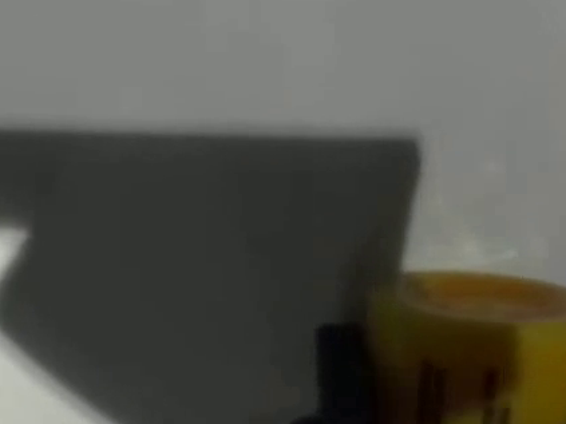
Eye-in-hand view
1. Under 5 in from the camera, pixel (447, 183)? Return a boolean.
False
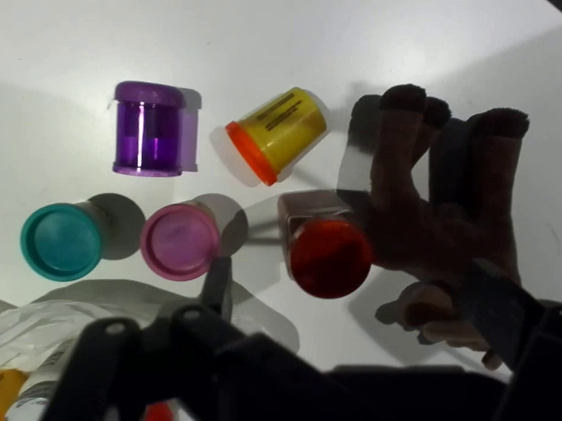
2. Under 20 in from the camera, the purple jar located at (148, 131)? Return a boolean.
True
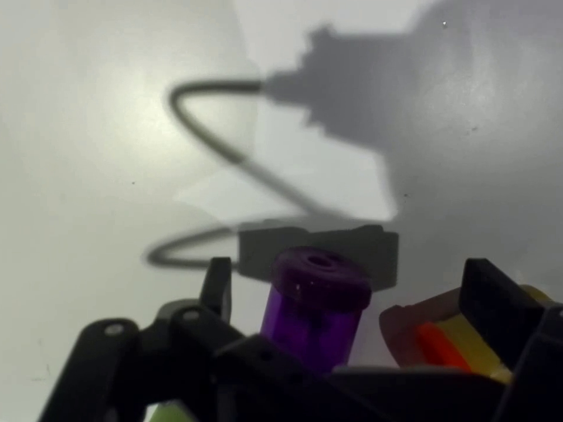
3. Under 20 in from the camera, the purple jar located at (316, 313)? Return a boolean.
True
